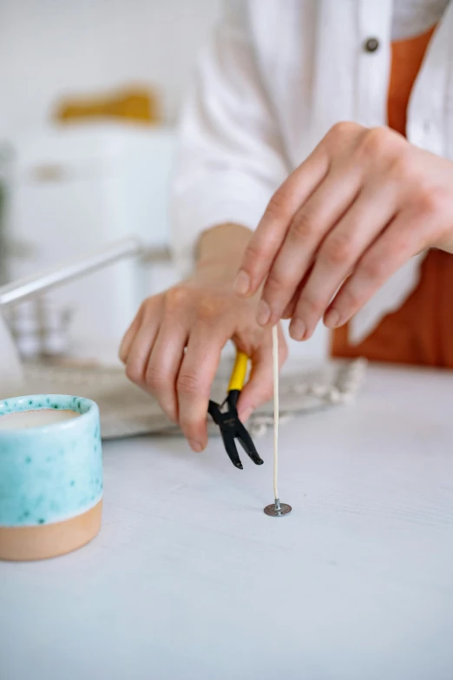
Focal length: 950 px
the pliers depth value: 48.0 centimeters
